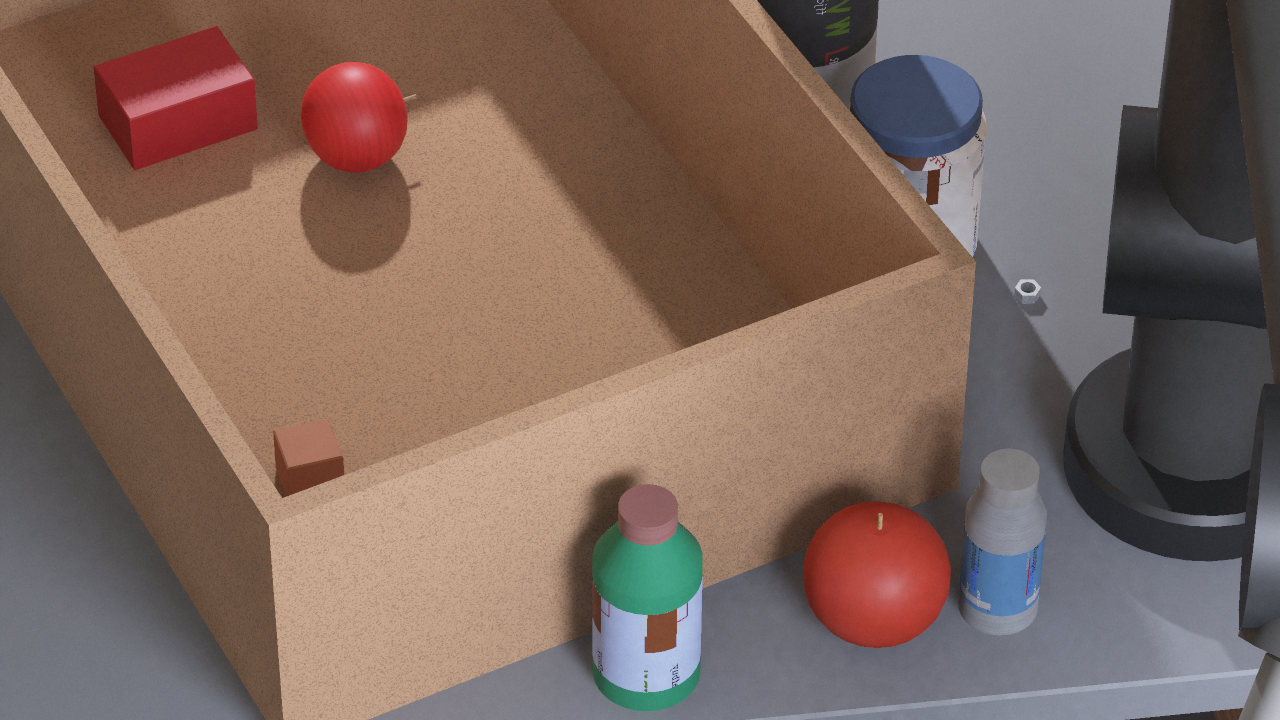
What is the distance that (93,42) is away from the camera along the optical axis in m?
2.747

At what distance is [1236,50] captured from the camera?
2.059 m

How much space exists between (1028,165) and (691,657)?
453 millimetres

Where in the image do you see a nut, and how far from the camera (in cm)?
(1027, 287), 260.4 cm

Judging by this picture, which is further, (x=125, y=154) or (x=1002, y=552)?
(x=125, y=154)

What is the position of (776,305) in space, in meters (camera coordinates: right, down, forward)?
(0.077, -0.031, 2.592)

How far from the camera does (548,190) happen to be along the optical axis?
2.657 metres

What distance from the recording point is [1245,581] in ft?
6.522

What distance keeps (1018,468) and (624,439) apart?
205 millimetres

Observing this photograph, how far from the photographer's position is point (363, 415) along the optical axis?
2.529m

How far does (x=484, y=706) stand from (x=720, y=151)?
1.284 feet

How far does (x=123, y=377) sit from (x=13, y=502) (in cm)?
12.4

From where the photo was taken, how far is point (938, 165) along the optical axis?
2539mm

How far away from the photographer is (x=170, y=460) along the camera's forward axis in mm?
2375

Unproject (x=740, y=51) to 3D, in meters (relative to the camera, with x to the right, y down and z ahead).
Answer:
(0.055, -0.169, 2.531)

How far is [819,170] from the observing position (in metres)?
2.487

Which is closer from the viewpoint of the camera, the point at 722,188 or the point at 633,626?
the point at 633,626
